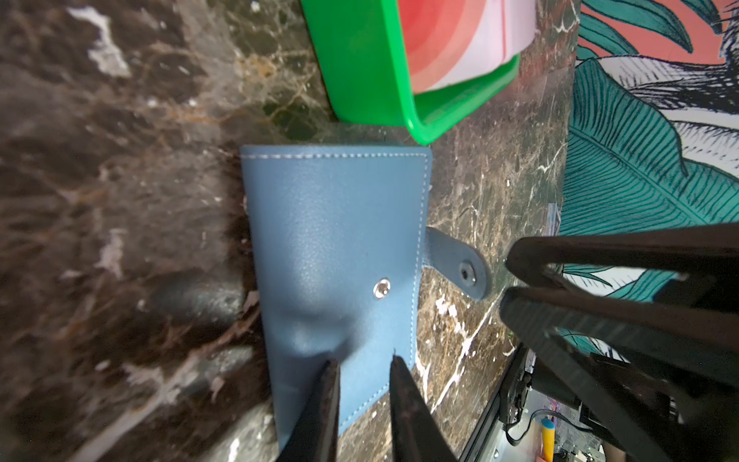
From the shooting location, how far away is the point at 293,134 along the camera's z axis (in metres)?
0.088

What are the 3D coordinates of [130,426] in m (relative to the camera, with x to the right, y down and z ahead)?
(-0.059, 0.048, 0.065)

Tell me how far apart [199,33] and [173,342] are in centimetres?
7.7

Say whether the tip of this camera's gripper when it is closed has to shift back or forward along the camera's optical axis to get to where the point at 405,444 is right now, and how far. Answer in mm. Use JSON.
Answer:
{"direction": "back", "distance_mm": 32}

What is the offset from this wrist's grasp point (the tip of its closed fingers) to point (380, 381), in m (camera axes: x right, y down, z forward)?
(0.008, 0.014, 0.018)

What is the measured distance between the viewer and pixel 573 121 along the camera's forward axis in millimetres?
503

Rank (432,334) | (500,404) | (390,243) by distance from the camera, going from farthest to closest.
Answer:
(500,404), (432,334), (390,243)

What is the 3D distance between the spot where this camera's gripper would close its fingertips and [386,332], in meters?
0.019

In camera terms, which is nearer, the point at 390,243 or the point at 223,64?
the point at 223,64

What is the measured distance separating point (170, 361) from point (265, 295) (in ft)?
0.095

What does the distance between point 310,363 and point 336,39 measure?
94mm

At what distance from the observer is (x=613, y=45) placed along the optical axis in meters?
0.437

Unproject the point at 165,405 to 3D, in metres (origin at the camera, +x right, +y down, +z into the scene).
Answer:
(-0.053, 0.046, 0.070)

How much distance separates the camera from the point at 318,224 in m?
0.079

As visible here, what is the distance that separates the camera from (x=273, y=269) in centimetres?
7.2

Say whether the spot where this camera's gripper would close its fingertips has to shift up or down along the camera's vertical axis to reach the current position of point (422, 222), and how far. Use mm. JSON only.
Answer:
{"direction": "up", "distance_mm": 51}

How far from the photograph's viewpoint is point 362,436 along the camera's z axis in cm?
13.5

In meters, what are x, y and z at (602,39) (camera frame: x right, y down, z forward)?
(0.415, -0.297, 0.444)

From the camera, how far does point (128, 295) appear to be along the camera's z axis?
62 millimetres

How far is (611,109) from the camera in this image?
0.462 m

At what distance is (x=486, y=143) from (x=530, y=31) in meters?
0.105

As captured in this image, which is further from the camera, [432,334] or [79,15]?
[432,334]

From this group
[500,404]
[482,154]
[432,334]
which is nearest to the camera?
[432,334]

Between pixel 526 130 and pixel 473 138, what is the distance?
0.135 metres

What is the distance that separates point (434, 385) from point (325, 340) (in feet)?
0.462

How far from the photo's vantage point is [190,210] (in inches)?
2.73
